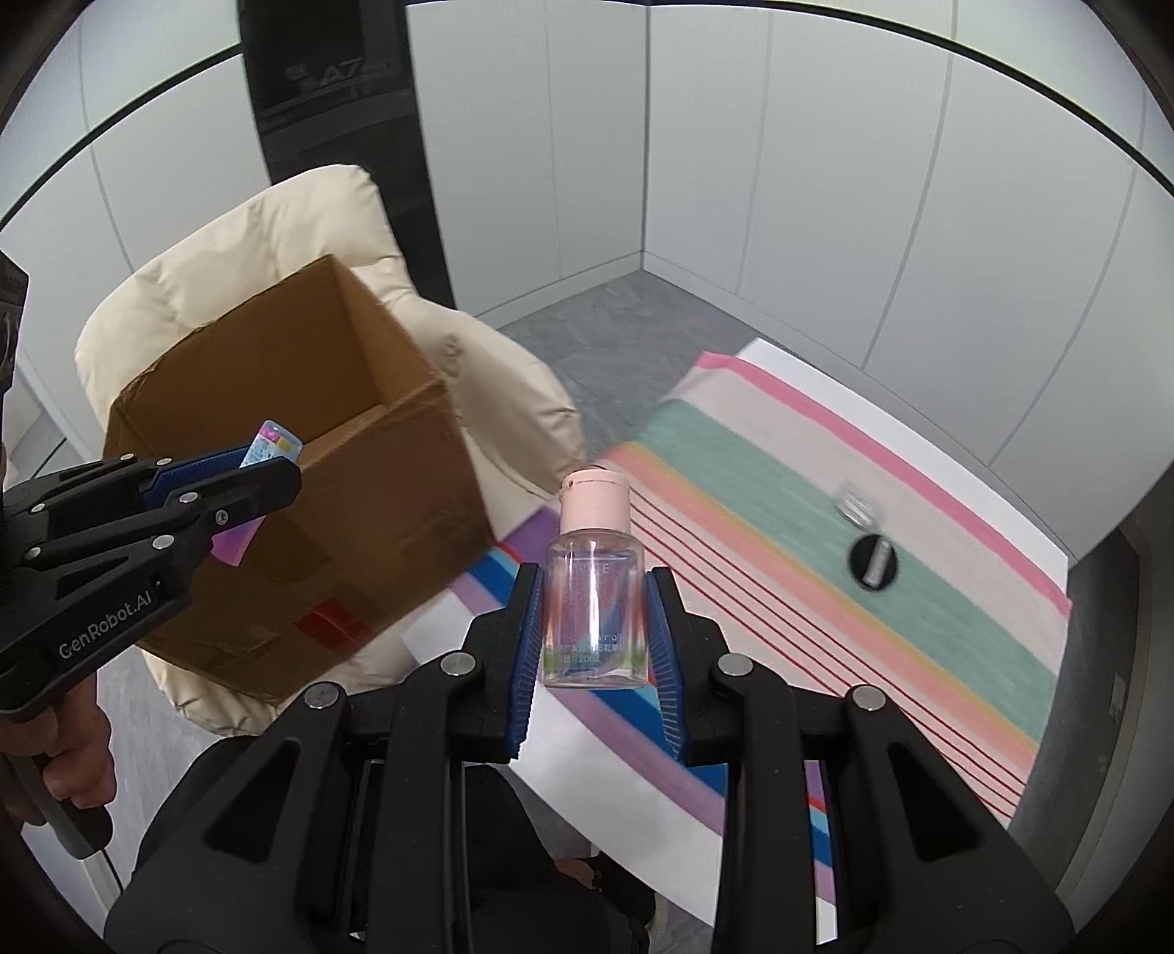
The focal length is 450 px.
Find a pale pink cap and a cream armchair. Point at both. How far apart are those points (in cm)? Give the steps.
Pale pink cap: at (593, 494), depth: about 12.3 cm
Cream armchair: at (519, 422), depth: about 42.2 cm
Difference in the image plane: about 8.1 cm
Depth difference = 42.2 - 12.3 = 29.9 cm
Distance = sqrt(difference in the image plane^2 + depth difference^2) = sqrt(8.1^2 + 29.9^2) = 31.0 cm
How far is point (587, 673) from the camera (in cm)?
10.7
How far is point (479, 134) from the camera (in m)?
0.891
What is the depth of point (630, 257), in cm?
151.7
